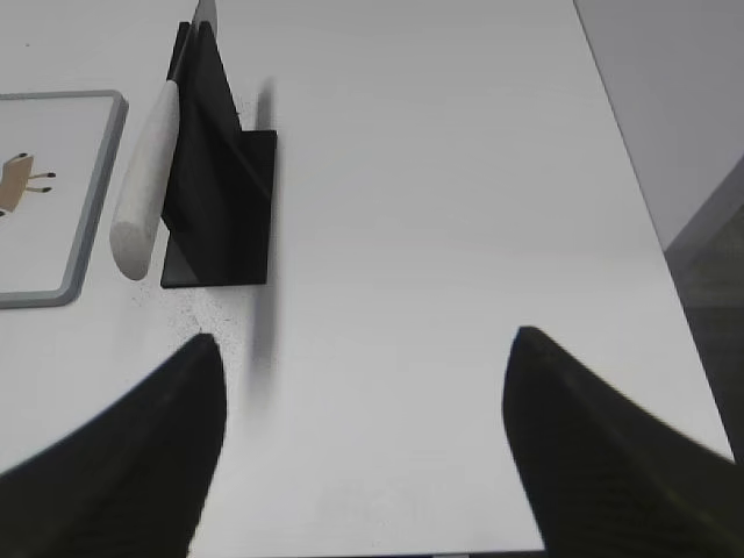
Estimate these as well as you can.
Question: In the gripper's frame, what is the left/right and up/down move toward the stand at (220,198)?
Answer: left by 0.104 metres and down by 0.062 metres

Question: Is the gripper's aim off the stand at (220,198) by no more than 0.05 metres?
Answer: no

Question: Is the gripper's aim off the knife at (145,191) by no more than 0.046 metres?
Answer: no

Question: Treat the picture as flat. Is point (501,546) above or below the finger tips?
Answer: below

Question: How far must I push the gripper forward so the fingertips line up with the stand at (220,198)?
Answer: around 0.307 metres

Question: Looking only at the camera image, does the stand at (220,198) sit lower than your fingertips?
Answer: no

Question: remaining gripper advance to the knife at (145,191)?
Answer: around 0.187 metres

